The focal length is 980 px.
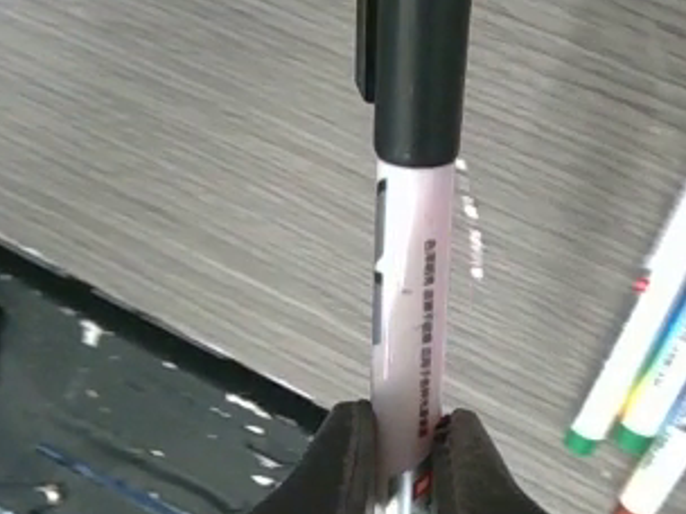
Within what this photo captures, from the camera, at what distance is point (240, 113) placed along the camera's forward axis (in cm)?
26.2

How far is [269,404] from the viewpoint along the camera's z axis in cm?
30.1

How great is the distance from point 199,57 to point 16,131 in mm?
72

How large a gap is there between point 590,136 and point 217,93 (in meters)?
0.10

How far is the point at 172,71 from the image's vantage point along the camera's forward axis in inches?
10.47

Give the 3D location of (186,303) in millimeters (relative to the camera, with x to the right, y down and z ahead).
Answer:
(-46, 14, 297)

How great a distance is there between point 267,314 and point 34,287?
0.08 metres

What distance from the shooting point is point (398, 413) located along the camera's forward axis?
0.13m

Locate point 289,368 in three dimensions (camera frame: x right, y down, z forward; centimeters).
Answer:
(-1.5, 3.3, 29.0)

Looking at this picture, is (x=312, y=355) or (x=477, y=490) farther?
(x=312, y=355)

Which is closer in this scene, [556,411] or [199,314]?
[556,411]

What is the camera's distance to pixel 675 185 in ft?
0.72

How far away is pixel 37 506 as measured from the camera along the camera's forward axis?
36.1cm

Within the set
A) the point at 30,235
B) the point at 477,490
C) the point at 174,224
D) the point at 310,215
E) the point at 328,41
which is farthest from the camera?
the point at 30,235

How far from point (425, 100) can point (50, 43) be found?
19.1 cm

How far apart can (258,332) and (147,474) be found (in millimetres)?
80

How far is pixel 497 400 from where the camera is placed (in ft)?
0.86

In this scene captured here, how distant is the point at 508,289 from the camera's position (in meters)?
0.25

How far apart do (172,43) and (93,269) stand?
81 mm

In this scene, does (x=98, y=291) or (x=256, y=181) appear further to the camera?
(x=98, y=291)

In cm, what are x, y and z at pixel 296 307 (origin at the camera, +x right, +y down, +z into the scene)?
(-1.3, 1.5, 28.0)

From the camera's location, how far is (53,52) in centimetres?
28.1

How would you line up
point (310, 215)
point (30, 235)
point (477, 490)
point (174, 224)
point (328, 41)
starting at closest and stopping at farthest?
point (477, 490) → point (328, 41) → point (310, 215) → point (174, 224) → point (30, 235)
